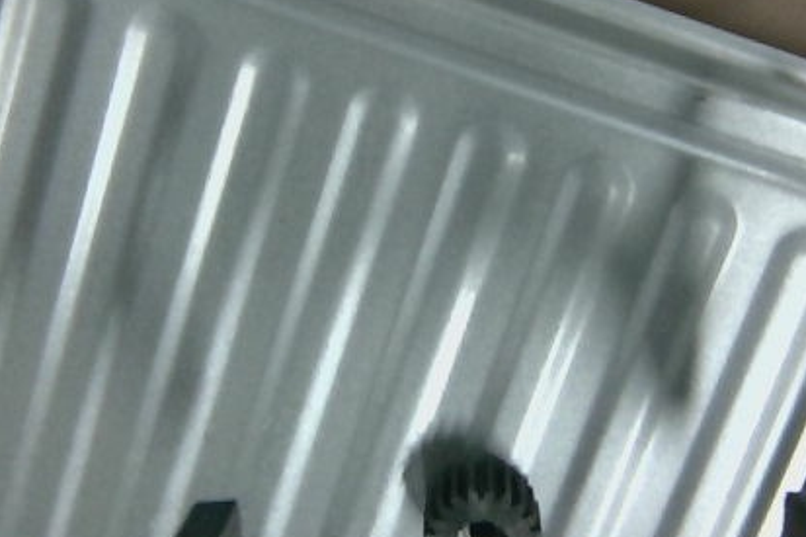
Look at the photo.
The small dark toothed bearing gear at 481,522, compared to the ribbed silver metal tray at 242,186, appears on the right side in the image.
Along the image's vertical axis, the ribbed silver metal tray at 242,186 is displaced from the small dark toothed bearing gear in this direction: up.
